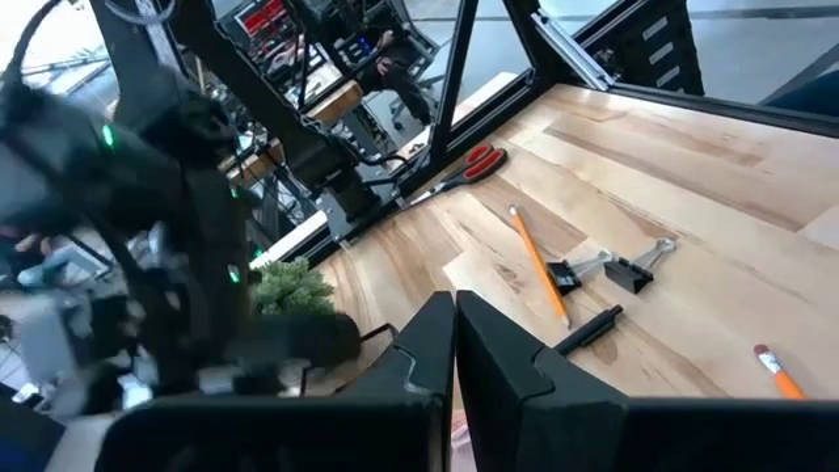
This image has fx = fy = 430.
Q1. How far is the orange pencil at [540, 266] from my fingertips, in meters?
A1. 0.313 m

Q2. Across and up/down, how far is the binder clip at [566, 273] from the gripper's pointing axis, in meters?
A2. right: 0.119 m; down: 0.103 m

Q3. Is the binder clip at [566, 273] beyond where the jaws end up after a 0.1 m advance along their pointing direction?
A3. yes

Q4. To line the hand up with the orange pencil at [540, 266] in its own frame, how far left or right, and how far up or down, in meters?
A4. right: 0.102 m; down: 0.107 m

